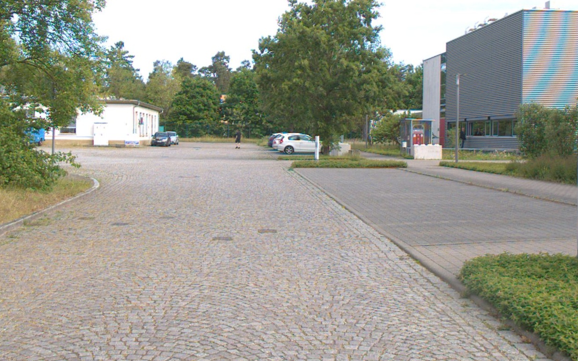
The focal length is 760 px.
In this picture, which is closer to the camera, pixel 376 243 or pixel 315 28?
pixel 376 243

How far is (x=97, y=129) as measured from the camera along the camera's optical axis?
70722 millimetres

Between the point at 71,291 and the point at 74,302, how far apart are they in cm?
50

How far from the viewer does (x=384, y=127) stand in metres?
60.1

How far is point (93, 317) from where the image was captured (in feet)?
21.1

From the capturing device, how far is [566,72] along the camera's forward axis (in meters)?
46.5

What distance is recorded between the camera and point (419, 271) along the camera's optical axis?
9.35m

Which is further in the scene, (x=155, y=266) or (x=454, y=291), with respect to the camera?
(x=155, y=266)

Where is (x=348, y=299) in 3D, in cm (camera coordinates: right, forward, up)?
(57, 746, -110)

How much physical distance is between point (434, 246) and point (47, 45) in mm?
10106

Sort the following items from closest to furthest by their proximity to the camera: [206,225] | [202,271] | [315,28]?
1. [202,271]
2. [206,225]
3. [315,28]

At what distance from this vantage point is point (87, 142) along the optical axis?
71.3m

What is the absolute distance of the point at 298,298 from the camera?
750 cm

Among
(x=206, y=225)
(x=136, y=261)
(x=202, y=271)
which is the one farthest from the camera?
(x=206, y=225)

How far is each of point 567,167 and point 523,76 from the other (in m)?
24.1

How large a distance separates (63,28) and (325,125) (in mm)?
29357

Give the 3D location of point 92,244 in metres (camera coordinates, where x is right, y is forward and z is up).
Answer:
(-2.82, 10.83, -0.88)

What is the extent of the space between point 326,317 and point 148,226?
6.65 meters

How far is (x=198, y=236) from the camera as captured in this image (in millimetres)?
11771

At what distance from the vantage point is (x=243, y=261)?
9.59m

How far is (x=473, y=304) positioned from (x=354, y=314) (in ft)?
4.35

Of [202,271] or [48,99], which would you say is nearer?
[202,271]

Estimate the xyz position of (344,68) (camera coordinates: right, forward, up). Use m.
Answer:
(3.05, 41.21, 5.85)
